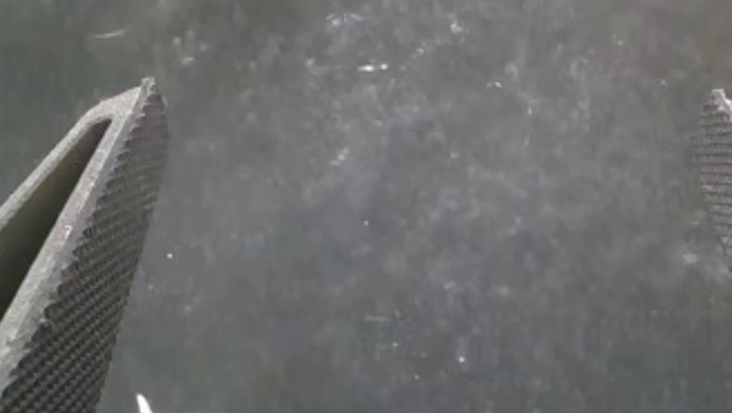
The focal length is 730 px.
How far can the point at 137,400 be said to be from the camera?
0.244 metres

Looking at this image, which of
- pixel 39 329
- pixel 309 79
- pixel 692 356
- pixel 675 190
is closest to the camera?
pixel 39 329

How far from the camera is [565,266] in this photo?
9.19 inches

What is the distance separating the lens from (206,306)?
0.831 ft

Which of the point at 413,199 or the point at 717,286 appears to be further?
the point at 413,199

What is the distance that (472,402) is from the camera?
0.727 ft

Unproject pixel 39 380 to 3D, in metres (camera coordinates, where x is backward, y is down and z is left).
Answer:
(-0.085, 0.020, 0.037)

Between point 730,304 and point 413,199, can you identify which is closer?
point 730,304

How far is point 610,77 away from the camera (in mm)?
260

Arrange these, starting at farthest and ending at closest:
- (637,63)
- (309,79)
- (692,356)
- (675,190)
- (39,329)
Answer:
(309,79), (637,63), (675,190), (692,356), (39,329)

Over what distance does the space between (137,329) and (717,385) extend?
186 millimetres

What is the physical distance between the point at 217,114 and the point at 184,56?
0.122 ft

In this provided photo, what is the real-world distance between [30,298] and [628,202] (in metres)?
0.197

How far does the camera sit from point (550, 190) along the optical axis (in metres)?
0.246

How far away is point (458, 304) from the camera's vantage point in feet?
0.772

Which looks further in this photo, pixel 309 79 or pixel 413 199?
pixel 309 79

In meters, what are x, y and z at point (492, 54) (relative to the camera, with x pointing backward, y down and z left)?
(-0.275, -0.058, -0.049)

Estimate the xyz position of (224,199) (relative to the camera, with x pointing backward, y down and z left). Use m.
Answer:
(-0.271, -0.003, 0.052)

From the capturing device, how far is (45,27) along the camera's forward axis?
33.0 centimetres

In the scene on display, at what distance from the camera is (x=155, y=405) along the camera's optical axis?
9.53 inches

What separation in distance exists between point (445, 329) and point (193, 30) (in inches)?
6.77

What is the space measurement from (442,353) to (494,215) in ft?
0.163

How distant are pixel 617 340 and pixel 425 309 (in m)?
0.059
